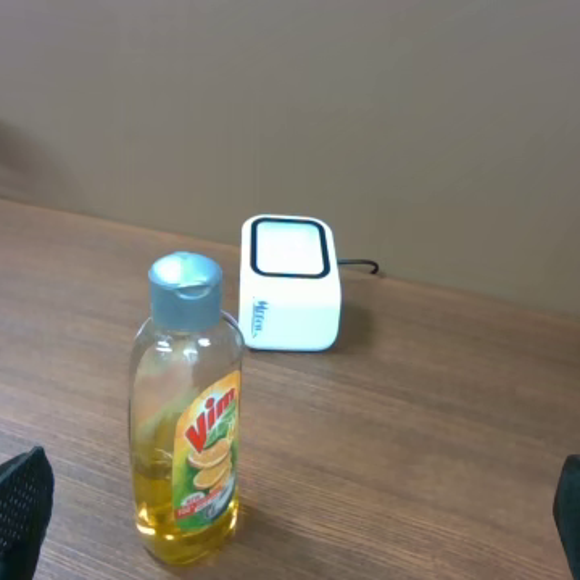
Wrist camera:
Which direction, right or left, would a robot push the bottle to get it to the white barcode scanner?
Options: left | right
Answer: right
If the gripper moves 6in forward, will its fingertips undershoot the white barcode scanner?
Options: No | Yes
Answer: Yes
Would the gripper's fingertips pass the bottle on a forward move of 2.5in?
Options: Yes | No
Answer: No
